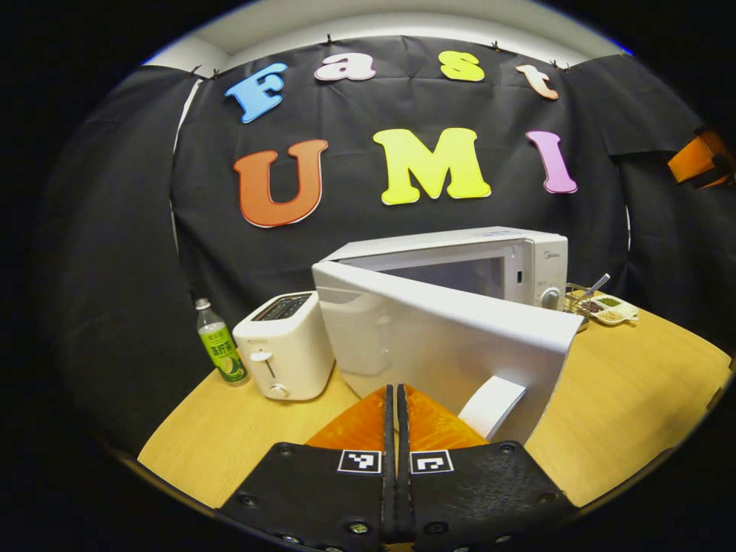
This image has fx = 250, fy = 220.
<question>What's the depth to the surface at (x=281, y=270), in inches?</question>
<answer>roughly 27.4 inches</answer>
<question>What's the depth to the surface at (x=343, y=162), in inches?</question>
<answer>roughly 26.0 inches</answer>
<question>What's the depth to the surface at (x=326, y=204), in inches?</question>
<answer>roughly 26.7 inches</answer>
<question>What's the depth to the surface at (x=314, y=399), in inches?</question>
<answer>roughly 14.2 inches</answer>
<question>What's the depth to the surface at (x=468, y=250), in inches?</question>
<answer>roughly 13.2 inches</answer>
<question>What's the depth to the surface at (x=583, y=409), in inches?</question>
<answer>roughly 7.4 inches</answer>
